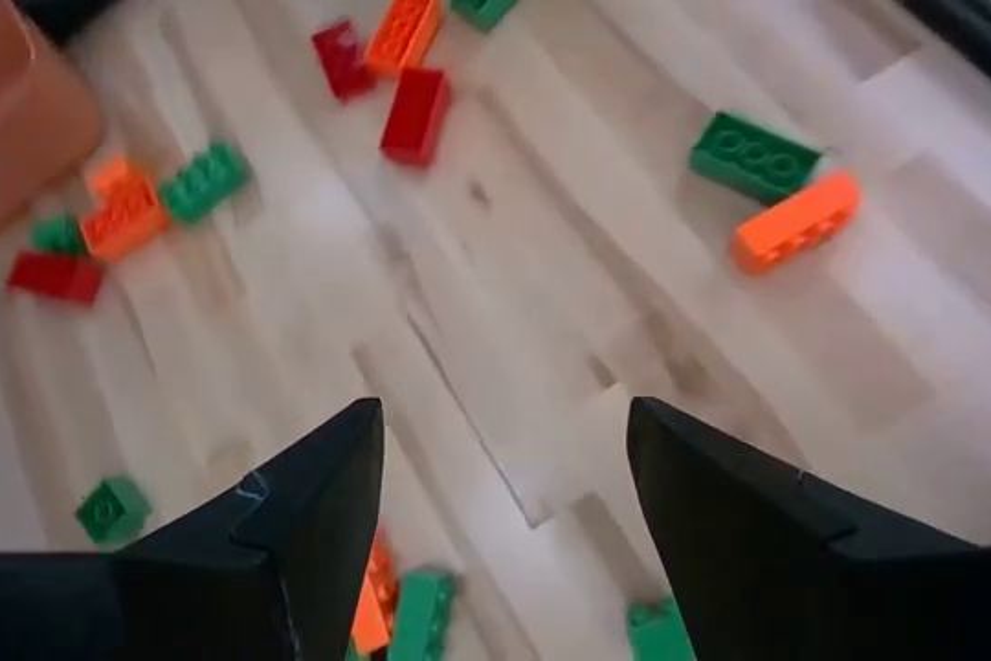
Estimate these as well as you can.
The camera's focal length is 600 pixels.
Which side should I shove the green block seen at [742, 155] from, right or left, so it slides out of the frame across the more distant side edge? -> Right
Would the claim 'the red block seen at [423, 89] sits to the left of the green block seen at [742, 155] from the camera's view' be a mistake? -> No
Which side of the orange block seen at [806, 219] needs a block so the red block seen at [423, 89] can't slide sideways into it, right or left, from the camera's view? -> Left
